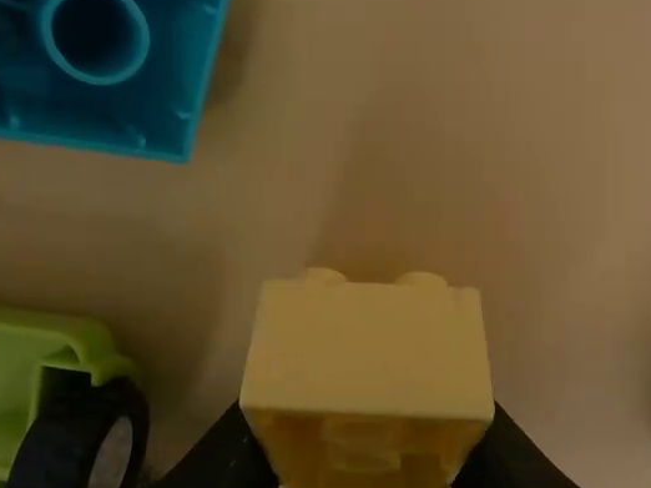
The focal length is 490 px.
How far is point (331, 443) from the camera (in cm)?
6.9
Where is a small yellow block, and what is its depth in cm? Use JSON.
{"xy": [366, 395], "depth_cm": 6.2}
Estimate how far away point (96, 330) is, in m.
0.092
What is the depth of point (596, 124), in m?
0.085
